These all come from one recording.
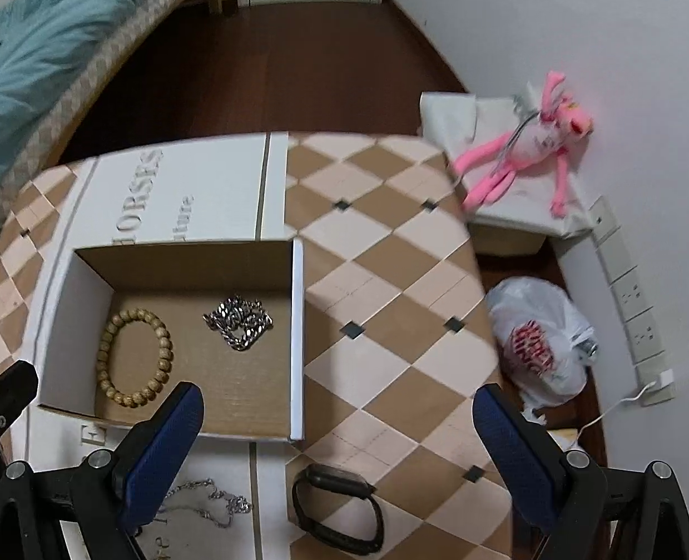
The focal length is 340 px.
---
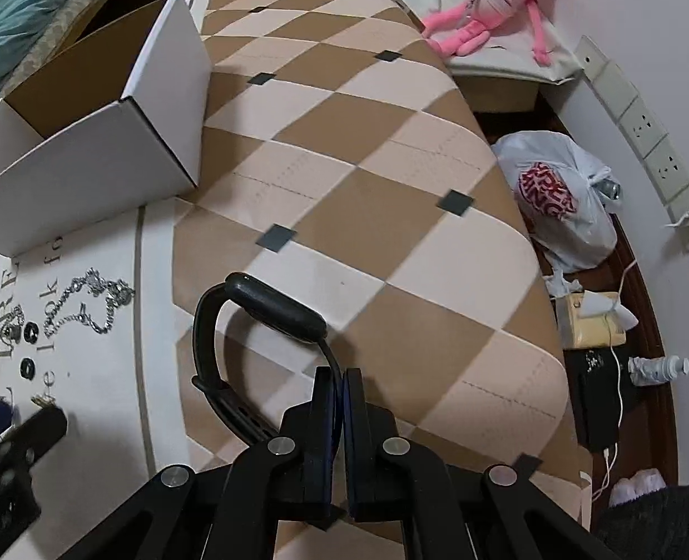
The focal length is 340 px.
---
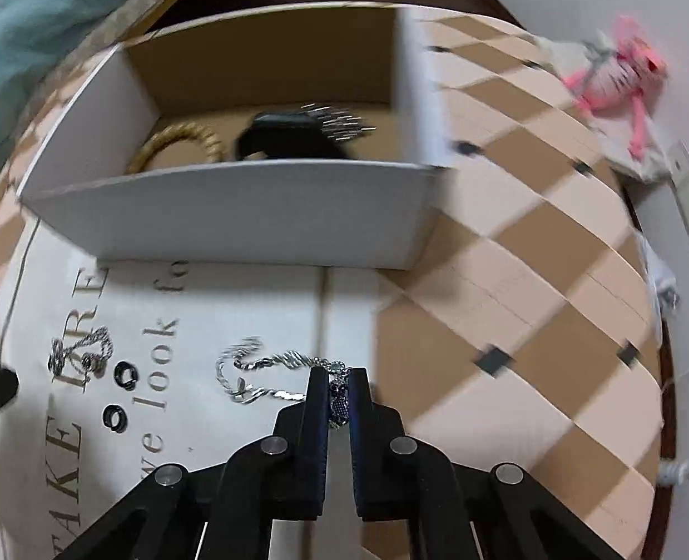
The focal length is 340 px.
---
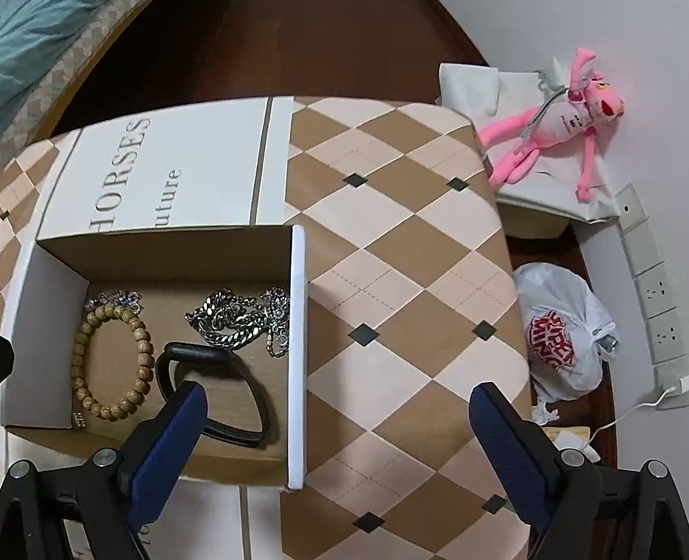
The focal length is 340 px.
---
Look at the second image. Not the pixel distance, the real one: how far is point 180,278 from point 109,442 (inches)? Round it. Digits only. 4
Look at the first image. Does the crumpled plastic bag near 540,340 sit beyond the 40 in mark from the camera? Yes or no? no
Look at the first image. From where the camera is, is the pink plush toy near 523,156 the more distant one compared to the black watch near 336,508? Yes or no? yes
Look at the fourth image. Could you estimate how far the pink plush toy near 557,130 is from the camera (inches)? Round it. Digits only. 22
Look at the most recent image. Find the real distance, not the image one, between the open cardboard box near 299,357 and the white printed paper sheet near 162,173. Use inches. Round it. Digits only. 9
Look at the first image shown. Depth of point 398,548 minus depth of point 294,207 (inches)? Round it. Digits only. -5
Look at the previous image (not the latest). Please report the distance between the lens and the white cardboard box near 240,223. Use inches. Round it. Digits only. 5
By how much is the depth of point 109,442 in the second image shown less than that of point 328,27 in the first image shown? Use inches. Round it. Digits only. 52
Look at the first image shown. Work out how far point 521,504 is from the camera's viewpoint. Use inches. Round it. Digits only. 3
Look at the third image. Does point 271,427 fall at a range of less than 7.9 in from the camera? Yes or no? yes
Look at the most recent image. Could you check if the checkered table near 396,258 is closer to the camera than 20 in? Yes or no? yes
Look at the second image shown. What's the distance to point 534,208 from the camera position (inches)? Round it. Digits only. 19
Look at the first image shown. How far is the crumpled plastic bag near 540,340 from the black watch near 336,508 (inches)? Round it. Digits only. 20
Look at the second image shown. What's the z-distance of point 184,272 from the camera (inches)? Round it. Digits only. 6
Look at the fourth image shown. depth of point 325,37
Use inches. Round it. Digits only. 42
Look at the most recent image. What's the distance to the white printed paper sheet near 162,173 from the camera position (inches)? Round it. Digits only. 10
